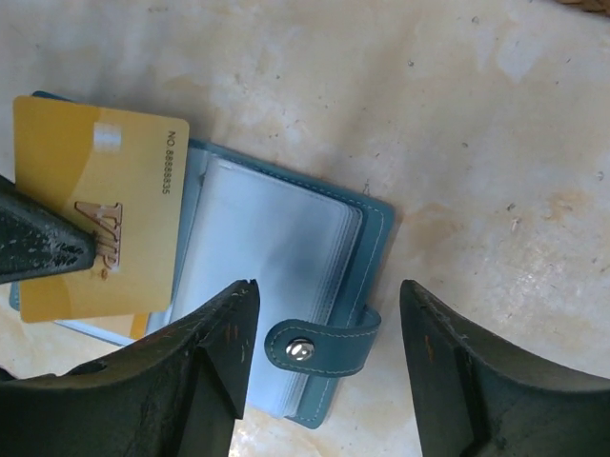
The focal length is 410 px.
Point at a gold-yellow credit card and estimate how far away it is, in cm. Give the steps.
Position in the image: (102, 156)
Opposite edges: (101, 108), (101, 316)
Size in pixels = 316 - 108 = 208 px
Actual size ≈ 8.1 cm
Depth = focal length · actual size / size in pixels = 410 · 8.1 / 208 = 16.0 cm
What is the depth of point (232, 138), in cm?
17.0
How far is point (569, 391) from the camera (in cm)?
4.3
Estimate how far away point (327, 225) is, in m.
0.155
